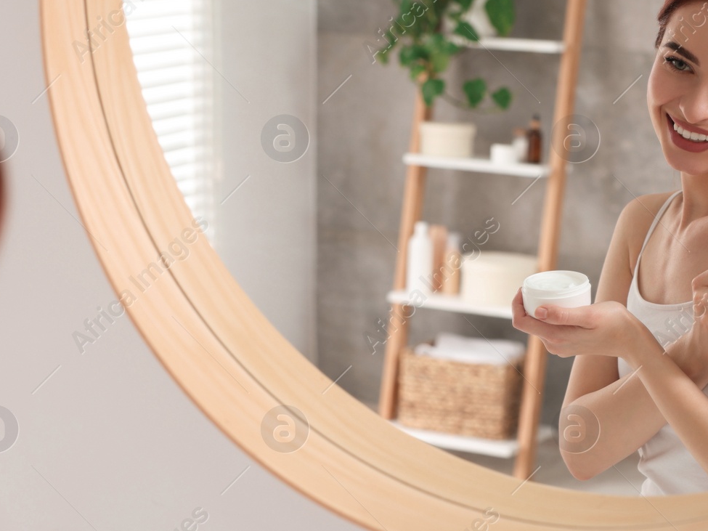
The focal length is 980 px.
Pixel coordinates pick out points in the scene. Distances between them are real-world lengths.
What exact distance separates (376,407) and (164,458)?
1.70 m

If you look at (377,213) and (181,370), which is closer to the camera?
(181,370)

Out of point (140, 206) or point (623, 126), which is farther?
point (623, 126)

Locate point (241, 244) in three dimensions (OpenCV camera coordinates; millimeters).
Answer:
(-257, -48, 2269)

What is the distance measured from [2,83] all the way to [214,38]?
57.7 inches

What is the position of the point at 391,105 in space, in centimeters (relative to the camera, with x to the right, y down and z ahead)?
(9, -38, 236)

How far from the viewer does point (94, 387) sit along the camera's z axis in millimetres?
755

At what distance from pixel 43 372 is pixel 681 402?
486mm

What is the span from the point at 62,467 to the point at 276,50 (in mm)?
1665

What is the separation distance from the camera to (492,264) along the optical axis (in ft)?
6.99

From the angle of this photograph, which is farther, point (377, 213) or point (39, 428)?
point (377, 213)

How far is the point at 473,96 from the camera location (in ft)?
7.05

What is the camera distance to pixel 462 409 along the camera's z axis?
2175 mm

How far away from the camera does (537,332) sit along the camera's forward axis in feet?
2.37

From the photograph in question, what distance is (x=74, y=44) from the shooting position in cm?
74

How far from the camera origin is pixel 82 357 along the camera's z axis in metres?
0.76

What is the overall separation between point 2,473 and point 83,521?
0.07m

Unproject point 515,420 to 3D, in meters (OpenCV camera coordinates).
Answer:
(0.37, 0.35, 2.20)

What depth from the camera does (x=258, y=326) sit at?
80 centimetres

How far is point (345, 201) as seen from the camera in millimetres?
2444

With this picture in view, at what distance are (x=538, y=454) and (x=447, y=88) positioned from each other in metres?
0.88
